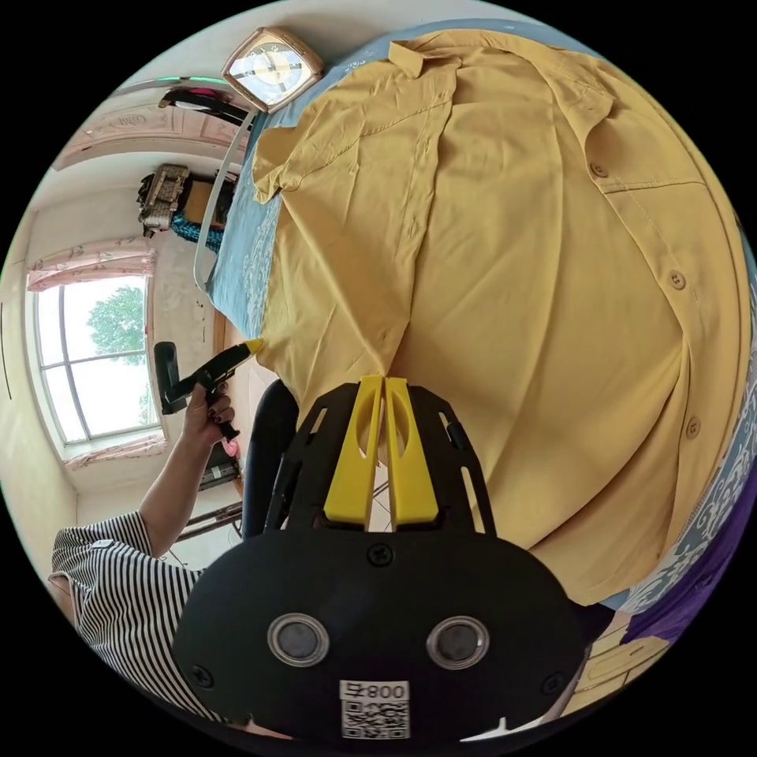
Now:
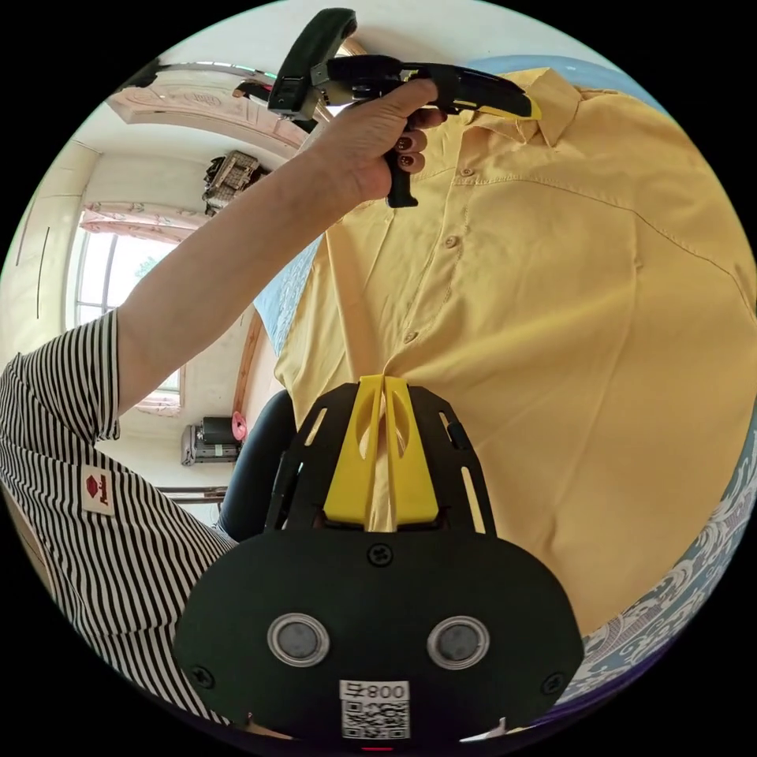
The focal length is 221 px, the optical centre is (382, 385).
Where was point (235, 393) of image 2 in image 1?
hidden
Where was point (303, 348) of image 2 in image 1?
[285, 321]
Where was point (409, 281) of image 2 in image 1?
[394, 217]
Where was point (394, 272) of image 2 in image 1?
[374, 214]
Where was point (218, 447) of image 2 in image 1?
[215, 470]
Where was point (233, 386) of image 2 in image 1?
hidden
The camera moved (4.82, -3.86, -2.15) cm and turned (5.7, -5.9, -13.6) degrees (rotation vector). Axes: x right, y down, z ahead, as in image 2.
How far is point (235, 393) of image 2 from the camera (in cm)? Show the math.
In image 1: hidden, so can't triangulate
Depth by eye ≈ 341.4 cm
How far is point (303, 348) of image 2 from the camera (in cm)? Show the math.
In image 1: (285, 321)
Lens distortion: too large to triangulate
Depth by eye ≈ 42.0 cm
